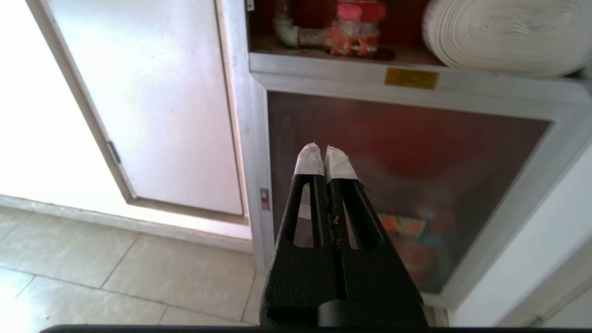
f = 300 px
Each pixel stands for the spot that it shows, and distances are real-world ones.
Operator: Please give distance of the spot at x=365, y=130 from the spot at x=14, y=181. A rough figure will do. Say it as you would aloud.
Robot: One thousand six hundred twenty-eight millimetres.
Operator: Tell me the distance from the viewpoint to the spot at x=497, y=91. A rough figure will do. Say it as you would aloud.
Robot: Five hundred twenty-seven millimetres.
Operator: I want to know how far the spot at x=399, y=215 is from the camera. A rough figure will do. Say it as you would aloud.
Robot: Seven hundred seventy-one millimetres.
